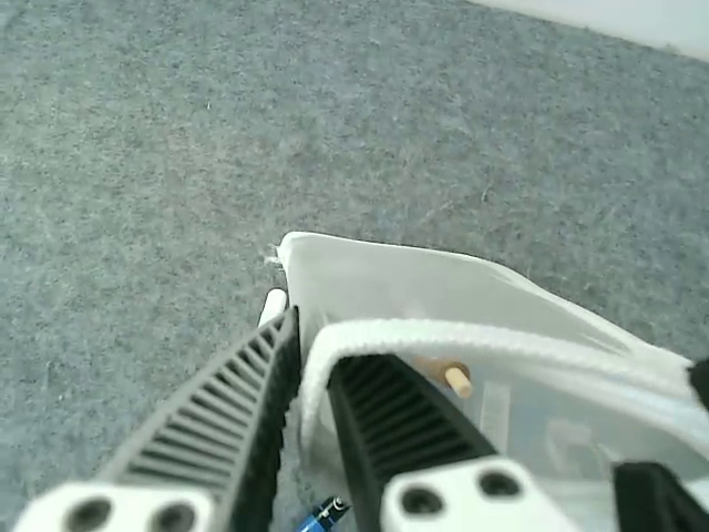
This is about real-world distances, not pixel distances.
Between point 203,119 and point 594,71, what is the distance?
27.7 cm

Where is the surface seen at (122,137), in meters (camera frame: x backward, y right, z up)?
(-0.303, -0.140, 0.080)

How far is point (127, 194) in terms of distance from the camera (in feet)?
0.956

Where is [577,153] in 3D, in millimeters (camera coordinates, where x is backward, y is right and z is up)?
(-335, 150, 78)

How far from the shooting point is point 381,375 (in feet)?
0.354

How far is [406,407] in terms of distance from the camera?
0.097 meters

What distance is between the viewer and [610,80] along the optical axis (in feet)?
1.186

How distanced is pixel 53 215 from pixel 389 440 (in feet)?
0.878

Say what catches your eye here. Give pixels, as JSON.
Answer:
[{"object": "pouch", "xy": [443, 288]}]

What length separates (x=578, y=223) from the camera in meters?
0.316

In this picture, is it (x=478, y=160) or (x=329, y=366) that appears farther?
(x=478, y=160)

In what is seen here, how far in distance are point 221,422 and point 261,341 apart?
30mm

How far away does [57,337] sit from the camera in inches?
10.30

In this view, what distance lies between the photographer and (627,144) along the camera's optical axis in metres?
0.342

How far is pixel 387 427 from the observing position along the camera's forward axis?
9.3 cm

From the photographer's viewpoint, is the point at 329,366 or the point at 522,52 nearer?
the point at 329,366

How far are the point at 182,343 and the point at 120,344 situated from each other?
1.24 inches
